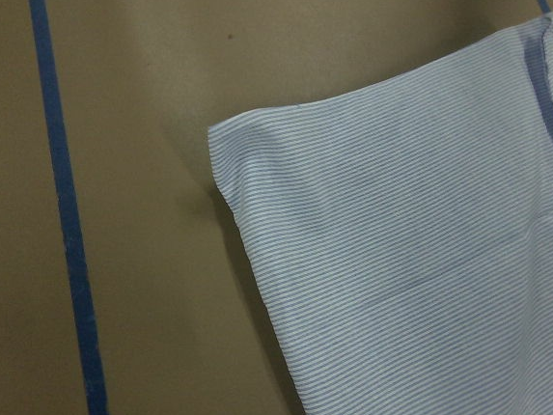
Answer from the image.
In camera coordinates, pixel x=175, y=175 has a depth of 10.9 inches.
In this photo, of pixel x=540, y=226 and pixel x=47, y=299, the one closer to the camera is pixel x=47, y=299.
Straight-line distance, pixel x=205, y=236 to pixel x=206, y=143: 2.4 inches.
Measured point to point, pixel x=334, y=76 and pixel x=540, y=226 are 7.0 inches apart.
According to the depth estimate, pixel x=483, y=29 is 14.3 inches from the camera.
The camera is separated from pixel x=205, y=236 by 10.6 inches.
